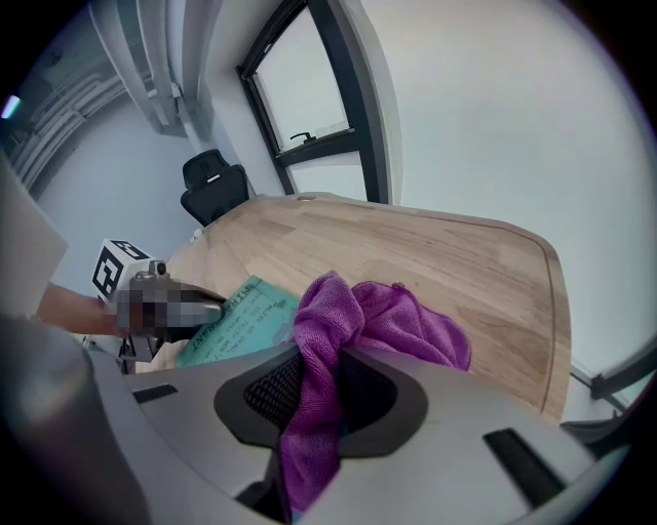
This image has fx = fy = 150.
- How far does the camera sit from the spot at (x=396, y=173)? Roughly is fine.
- Roughly 0.61 meters
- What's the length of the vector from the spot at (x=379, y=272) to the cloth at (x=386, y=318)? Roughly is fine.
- Roughly 0.11 meters
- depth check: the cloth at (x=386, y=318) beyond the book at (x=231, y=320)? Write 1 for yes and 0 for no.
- 0
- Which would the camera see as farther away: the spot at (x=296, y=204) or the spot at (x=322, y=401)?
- The spot at (x=296, y=204)
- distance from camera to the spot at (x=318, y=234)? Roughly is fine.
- Roughly 0.32 meters
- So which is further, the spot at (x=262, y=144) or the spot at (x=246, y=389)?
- The spot at (x=262, y=144)
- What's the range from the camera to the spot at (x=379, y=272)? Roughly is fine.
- Roughly 0.20 meters
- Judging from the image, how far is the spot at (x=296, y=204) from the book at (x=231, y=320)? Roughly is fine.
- Roughly 0.46 meters
